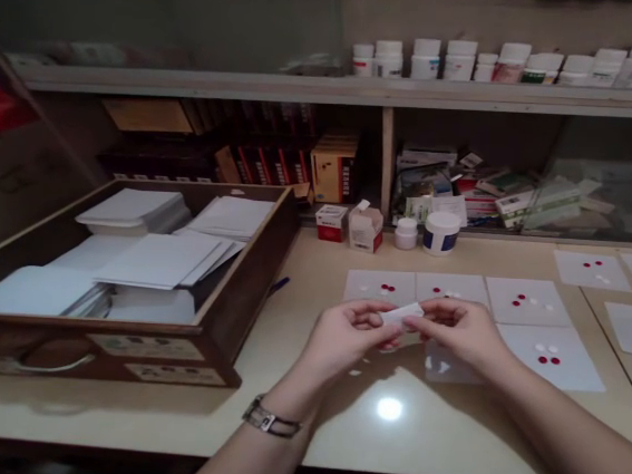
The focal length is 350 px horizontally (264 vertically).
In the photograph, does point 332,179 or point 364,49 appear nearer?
point 364,49

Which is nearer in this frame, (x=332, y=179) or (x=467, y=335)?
(x=467, y=335)

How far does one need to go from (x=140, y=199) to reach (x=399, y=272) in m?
0.426

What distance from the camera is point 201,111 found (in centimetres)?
67.6

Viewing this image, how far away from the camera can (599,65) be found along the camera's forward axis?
359 millimetres

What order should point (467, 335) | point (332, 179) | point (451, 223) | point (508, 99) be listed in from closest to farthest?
point (467, 335) → point (508, 99) → point (451, 223) → point (332, 179)

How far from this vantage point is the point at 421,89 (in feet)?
1.325

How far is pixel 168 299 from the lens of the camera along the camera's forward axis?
45.5cm

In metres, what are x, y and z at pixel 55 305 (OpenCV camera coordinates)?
(-0.268, 0.095, 0.442)

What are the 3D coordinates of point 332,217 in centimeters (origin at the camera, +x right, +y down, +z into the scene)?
(2.9, -4.3, 56.6)

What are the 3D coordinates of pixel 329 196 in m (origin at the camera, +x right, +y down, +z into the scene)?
(0.030, -0.107, 0.702)

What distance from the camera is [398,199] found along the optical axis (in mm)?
654

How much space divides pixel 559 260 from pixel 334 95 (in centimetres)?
47.8

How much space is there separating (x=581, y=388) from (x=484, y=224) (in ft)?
1.147

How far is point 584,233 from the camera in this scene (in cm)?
54.5

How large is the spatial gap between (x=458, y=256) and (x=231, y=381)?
15.07 inches

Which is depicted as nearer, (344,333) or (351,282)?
(344,333)

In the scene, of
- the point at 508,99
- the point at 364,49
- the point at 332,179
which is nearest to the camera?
the point at 508,99

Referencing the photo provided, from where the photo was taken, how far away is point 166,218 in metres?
0.609

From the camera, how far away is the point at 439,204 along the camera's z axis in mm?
597

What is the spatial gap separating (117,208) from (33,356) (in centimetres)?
27.9

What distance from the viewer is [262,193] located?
0.596m

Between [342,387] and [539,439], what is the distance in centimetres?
18.9
